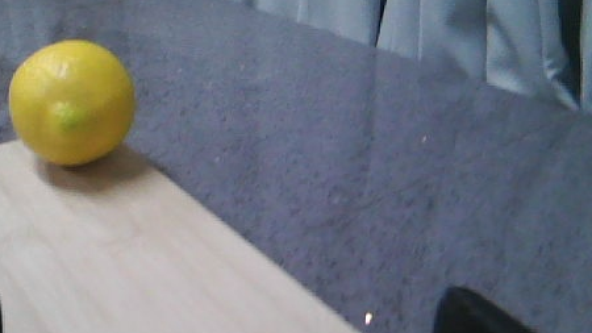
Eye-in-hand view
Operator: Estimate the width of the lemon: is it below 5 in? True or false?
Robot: True.
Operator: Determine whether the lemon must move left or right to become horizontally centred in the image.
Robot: Right.
